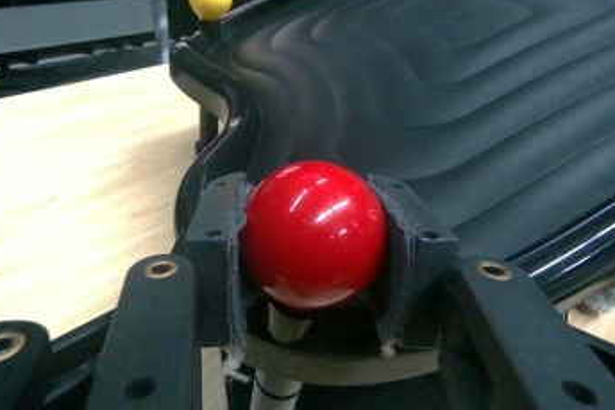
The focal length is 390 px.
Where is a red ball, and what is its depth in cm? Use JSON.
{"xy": [315, 233], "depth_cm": 7.8}
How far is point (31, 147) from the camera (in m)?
0.341
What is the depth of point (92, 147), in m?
0.350
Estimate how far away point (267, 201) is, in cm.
8.5
